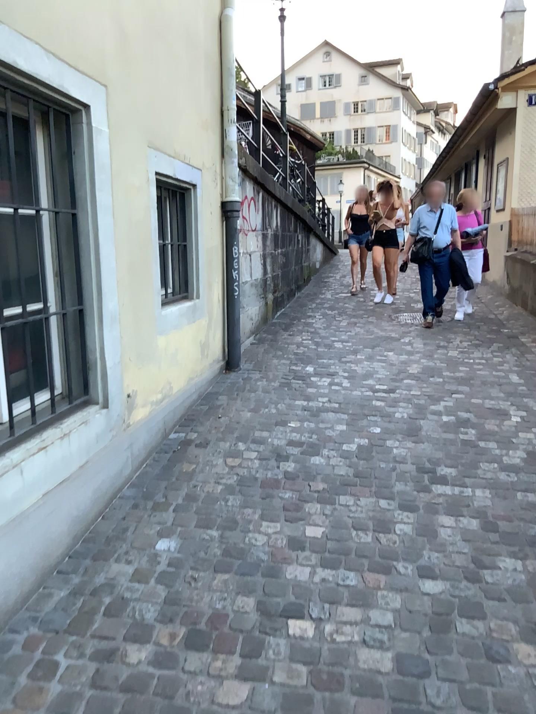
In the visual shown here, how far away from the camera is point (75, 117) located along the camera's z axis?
8.38 ft

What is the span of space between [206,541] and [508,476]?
5.24 feet

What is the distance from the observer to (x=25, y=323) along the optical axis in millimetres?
2461

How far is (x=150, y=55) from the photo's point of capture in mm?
3197

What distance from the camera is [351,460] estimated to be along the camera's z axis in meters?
3.22

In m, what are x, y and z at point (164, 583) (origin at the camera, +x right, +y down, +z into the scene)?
(-0.37, 0.85, 2.17)

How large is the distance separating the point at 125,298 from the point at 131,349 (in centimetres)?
27

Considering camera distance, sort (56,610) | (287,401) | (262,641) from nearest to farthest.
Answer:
(262,641)
(56,610)
(287,401)

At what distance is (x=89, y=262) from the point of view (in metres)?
2.69

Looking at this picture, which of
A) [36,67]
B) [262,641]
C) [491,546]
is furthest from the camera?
[491,546]

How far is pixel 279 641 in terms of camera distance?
189cm

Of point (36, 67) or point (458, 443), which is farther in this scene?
point (458, 443)

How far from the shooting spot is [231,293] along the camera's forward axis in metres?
4.89

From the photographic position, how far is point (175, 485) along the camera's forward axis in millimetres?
2920

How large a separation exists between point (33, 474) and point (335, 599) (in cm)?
118

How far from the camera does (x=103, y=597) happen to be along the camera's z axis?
6.88 feet

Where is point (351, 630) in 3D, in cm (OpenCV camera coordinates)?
(28, 92, 194)

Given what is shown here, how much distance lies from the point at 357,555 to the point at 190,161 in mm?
2739

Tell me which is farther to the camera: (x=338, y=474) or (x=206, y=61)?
(x=206, y=61)

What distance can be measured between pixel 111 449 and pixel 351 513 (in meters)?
1.16

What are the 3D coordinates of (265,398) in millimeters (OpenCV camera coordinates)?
(-12, 353, 4215)

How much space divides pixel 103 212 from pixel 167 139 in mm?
1013

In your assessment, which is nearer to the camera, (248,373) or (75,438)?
(75,438)
